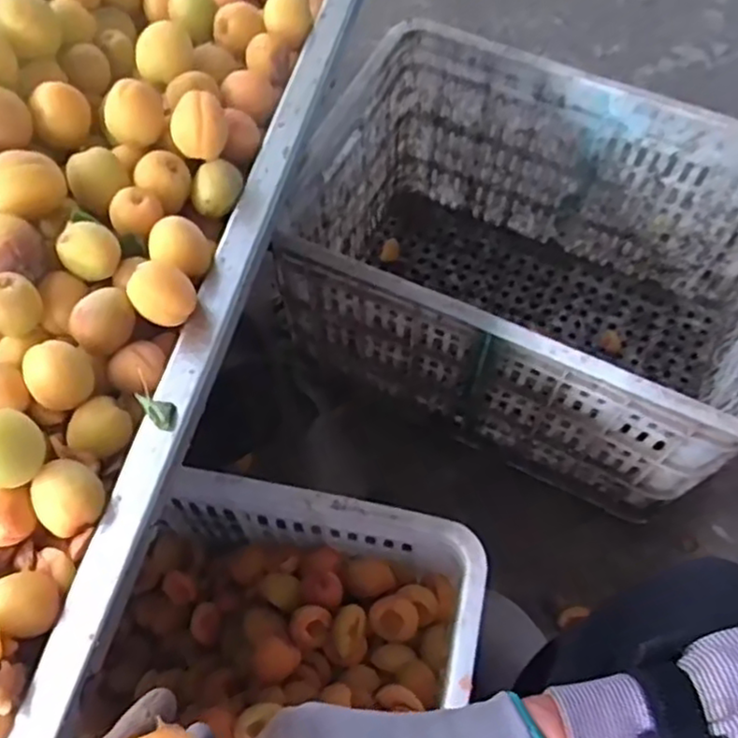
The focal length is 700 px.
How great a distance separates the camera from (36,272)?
42.8 centimetres

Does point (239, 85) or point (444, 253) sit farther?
point (444, 253)

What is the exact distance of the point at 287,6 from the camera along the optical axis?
57.8 centimetres

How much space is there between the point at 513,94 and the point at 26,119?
0.58 metres

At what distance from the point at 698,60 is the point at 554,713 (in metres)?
1.28

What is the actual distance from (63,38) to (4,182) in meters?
0.15

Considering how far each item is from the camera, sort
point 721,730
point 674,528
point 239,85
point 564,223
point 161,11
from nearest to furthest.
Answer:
point 721,730 → point 239,85 → point 161,11 → point 674,528 → point 564,223

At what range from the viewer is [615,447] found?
0.75 m

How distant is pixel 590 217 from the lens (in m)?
0.96

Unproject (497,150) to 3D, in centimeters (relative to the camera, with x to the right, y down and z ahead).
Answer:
(16.3, -27.8, 94.5)

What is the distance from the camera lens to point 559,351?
64.3 centimetres

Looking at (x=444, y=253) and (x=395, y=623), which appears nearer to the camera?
(x=395, y=623)

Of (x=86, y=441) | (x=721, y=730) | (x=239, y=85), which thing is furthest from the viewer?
(x=239, y=85)

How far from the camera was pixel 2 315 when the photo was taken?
39.7 cm

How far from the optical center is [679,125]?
2.630 feet

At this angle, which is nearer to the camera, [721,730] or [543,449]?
[721,730]

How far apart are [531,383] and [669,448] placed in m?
0.15

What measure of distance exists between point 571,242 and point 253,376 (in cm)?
50.6

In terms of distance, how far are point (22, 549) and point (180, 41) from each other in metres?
0.38

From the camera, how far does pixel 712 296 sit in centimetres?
99.8

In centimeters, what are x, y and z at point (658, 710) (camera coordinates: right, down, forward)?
(12.1, 14.4, 28.8)

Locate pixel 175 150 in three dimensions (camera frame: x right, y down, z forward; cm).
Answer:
(-13.5, -14.9, 49.1)

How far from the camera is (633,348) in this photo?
0.99m
